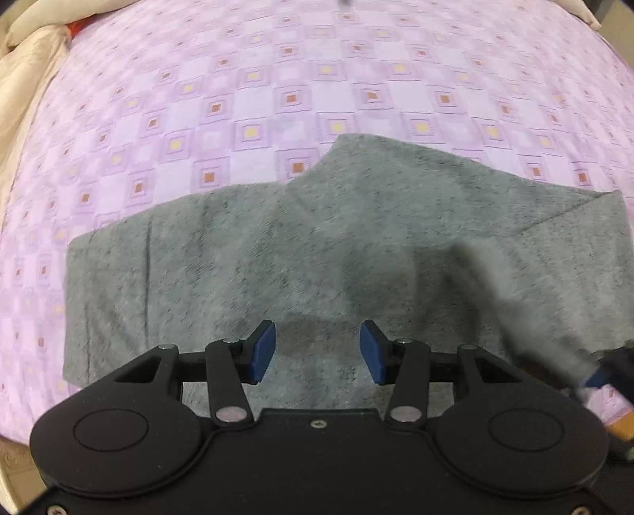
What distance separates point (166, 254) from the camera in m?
0.197

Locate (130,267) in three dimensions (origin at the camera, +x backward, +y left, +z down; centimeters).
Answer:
(-19.7, 14.9, 0.4)

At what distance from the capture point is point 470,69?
0.788ft

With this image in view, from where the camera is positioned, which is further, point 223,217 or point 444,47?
point 444,47

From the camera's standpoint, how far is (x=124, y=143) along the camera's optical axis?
23.3cm

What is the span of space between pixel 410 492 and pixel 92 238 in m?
0.288

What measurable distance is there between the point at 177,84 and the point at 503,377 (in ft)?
1.163

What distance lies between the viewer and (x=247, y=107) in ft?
0.762

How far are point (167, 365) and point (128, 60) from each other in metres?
0.431

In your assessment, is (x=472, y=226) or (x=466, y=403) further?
(x=472, y=226)

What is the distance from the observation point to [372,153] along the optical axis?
0.211 meters

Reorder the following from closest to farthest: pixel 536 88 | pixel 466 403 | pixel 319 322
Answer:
pixel 466 403 → pixel 319 322 → pixel 536 88

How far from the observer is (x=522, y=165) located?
0.691ft

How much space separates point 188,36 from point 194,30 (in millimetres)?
14

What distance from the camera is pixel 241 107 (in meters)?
0.232

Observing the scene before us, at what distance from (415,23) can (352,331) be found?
35.7 cm

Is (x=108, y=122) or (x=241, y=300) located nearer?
(x=241, y=300)

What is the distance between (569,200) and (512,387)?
23.5 centimetres

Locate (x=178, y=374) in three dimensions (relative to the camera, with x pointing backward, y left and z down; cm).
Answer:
(-8.8, 4.9, 3.9)

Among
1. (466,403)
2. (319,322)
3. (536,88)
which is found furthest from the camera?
(536,88)

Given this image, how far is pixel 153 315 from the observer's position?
7.34 inches

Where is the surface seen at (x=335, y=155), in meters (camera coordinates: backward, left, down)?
(-0.213, -0.010, -0.080)

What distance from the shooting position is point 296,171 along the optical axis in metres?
0.215
